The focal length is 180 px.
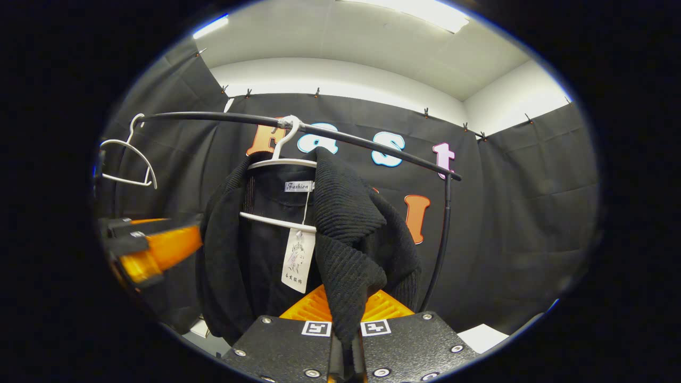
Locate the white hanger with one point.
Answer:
[277, 161]

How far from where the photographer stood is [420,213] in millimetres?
902

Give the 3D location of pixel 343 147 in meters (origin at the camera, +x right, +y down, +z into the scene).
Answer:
(0.011, -0.325, 0.968)

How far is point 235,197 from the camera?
0.815ft

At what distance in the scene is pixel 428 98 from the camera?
1677 mm

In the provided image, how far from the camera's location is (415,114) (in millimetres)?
1060

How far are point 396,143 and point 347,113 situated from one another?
399mm

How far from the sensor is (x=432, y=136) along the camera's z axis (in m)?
1.02

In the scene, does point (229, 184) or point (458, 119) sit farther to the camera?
point (458, 119)

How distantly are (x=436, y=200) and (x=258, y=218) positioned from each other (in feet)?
3.21

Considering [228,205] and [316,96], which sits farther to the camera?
[316,96]

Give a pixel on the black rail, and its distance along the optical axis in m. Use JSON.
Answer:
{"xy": [340, 135], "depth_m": 0.306}

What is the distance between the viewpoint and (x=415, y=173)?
0.95 metres

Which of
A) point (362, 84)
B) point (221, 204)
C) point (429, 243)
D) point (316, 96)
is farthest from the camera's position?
point (362, 84)

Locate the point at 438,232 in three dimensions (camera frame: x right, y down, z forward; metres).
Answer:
(0.577, 0.249, 0.878)

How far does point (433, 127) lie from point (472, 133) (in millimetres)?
450

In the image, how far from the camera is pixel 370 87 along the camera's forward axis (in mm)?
1551

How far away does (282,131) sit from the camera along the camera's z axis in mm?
943

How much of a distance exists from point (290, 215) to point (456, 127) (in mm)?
1455
